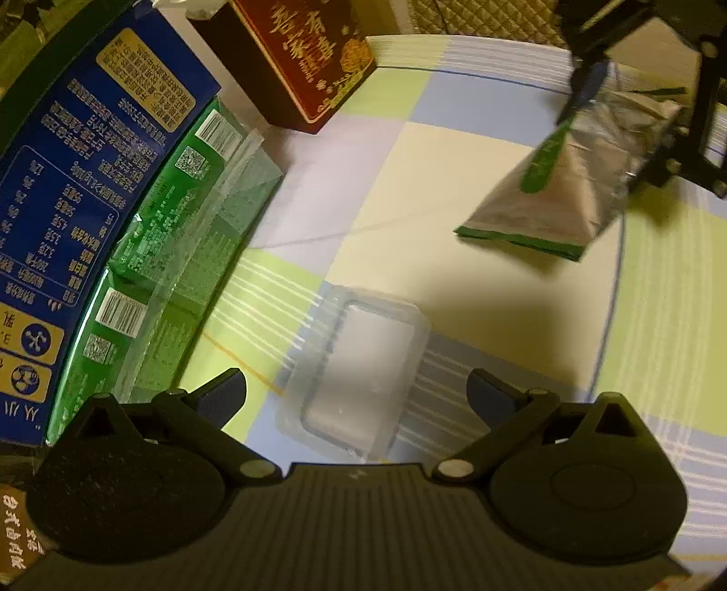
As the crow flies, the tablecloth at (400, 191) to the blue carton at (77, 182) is 201 millimetres.
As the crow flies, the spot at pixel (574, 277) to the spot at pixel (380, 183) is 142 millimetres.
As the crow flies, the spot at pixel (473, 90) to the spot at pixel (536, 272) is 167 millimetres.
